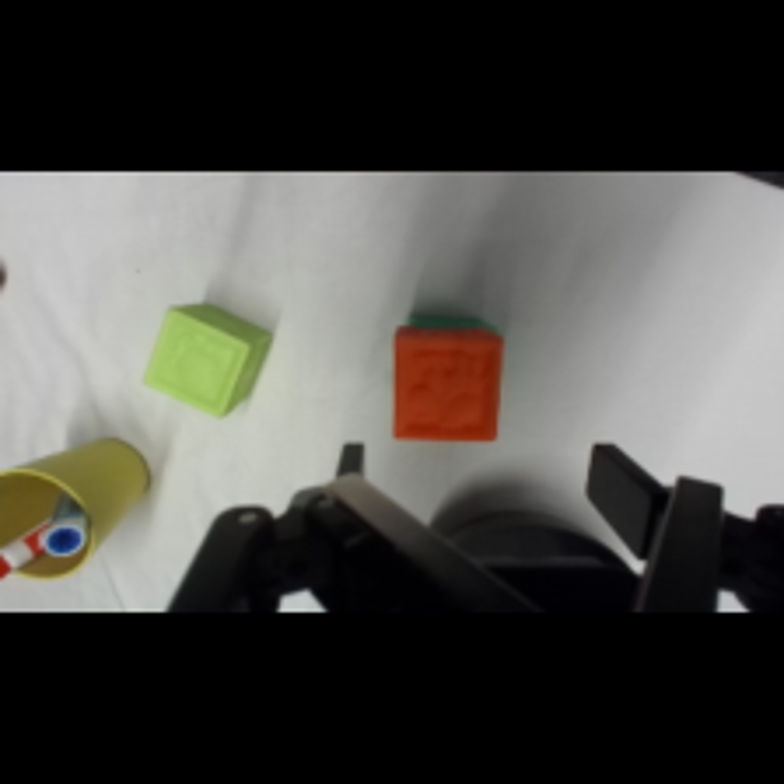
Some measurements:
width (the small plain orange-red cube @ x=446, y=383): 5.2 centimeters
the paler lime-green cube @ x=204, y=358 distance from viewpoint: 26.9 centimeters
